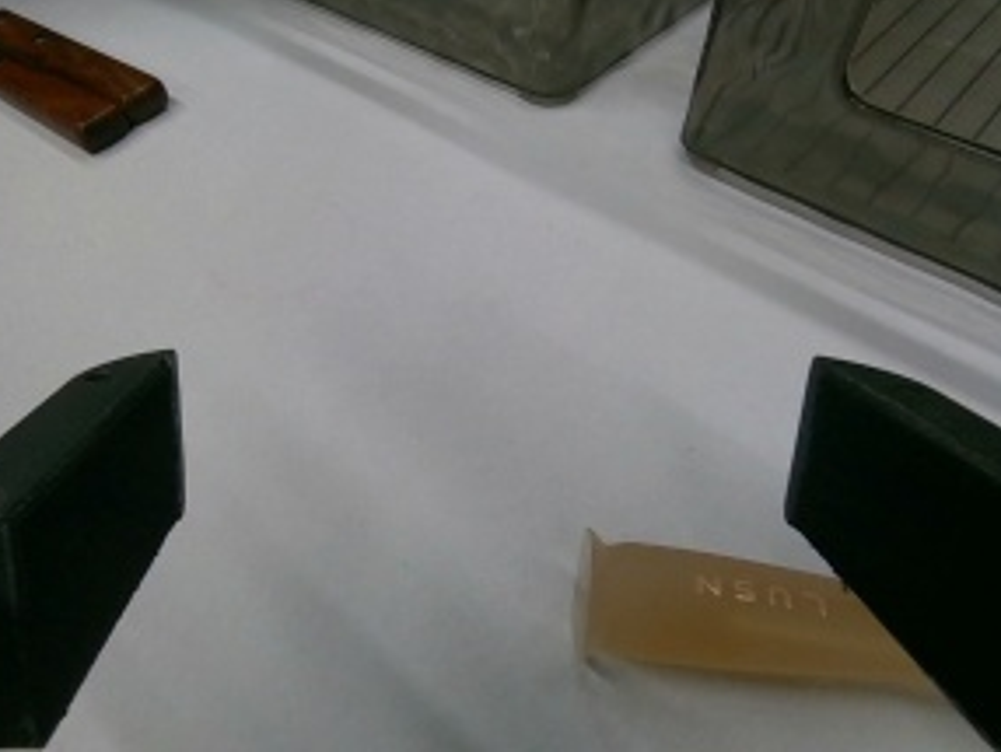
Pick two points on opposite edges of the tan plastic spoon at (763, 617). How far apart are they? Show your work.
Real span ≈ 1.8 cm
Edge pixels: (753, 678), (772, 565)
Span in pixels = sqrt((772 - 753)^2 + (678 - 565)^2) = 115 px
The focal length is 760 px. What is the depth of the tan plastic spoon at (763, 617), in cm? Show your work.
Depth = focal length * real span / span in pixels = 760 * 1.8 / 115 = 11.9 cm
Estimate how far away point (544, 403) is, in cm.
15.9
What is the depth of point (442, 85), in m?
0.241
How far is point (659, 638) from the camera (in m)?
0.117
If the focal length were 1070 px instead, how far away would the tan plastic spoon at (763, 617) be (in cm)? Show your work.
Depth = focal length * real span / span in pixels = 1070 * 1.8 / 115 = 16.7 cm
